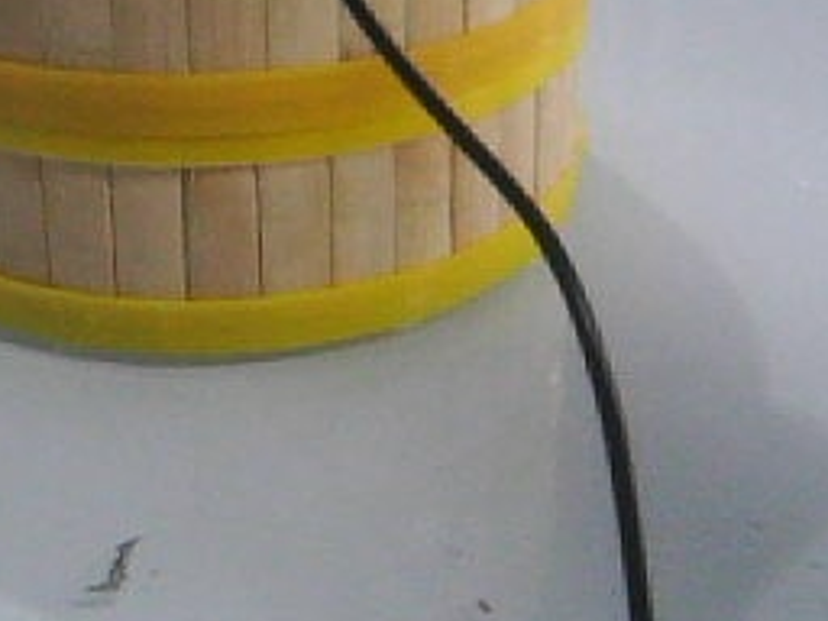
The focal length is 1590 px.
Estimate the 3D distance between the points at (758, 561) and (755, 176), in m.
0.18
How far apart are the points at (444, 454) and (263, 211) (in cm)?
7.2
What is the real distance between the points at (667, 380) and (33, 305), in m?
0.16
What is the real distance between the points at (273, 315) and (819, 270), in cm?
15.9
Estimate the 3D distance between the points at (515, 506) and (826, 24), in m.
0.31
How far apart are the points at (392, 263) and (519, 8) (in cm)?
7.2
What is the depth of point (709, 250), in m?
0.45
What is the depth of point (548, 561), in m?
0.34
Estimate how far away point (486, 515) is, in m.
0.35
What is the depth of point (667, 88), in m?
0.55
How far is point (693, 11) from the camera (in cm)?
61.3
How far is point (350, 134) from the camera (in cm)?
38.5
